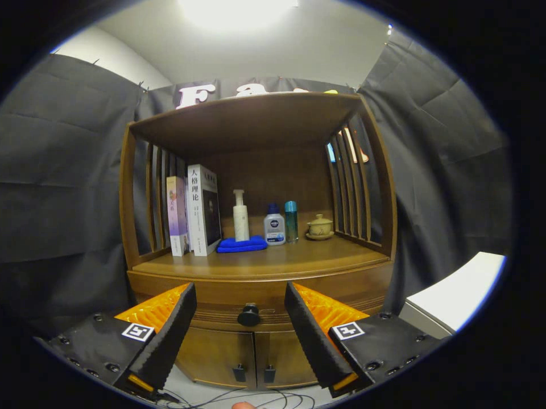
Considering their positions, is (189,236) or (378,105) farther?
(378,105)

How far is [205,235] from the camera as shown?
0.44 meters

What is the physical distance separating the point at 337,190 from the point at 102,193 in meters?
1.04

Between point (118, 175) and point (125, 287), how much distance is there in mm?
673

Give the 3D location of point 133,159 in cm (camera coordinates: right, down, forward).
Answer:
(-31.4, -12.5, 32.9)

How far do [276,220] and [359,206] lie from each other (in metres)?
0.23

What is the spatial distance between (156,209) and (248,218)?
1.019 feet

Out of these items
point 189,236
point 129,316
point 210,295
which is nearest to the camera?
point 129,316

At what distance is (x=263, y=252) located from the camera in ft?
1.46

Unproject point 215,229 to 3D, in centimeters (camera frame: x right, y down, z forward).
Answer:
(-16.8, 8.6, 52.9)

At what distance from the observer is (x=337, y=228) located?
0.61 m

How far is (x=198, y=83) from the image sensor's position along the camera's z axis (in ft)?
3.47

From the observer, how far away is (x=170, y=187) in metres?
0.43

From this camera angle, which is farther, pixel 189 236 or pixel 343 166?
pixel 343 166

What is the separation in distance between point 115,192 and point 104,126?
0.50 m

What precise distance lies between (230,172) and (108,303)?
2.912ft

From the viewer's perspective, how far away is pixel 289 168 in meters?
0.66

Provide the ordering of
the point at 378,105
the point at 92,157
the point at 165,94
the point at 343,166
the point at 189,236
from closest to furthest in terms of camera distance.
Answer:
1. the point at 189,236
2. the point at 343,166
3. the point at 92,157
4. the point at 165,94
5. the point at 378,105

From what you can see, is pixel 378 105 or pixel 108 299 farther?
pixel 378 105

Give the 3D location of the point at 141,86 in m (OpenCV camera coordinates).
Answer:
(-1.014, -1.181, 0.937)

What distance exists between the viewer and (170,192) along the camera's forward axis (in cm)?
43.0

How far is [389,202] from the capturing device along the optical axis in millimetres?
298

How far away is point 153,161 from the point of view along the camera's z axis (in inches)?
17.75
